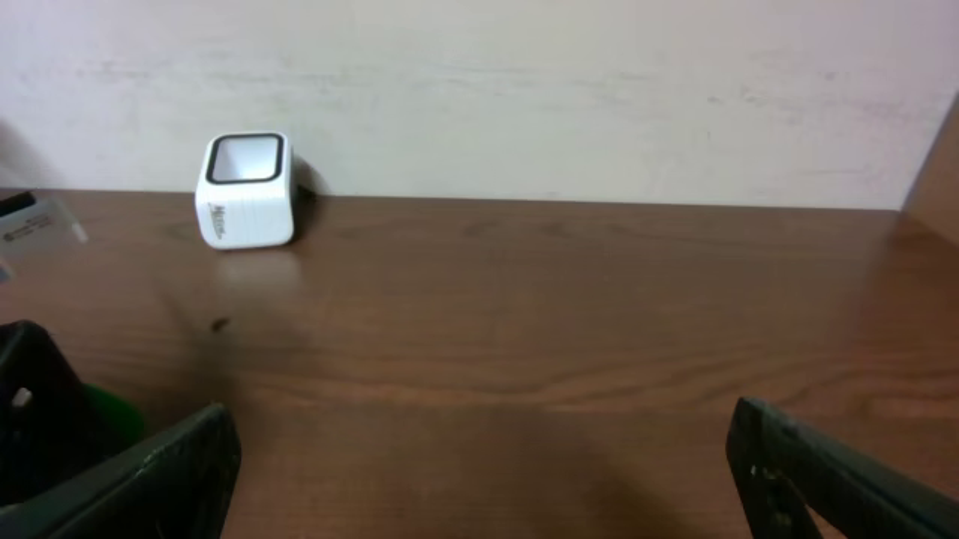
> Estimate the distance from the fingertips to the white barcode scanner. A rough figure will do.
approx. 45 cm
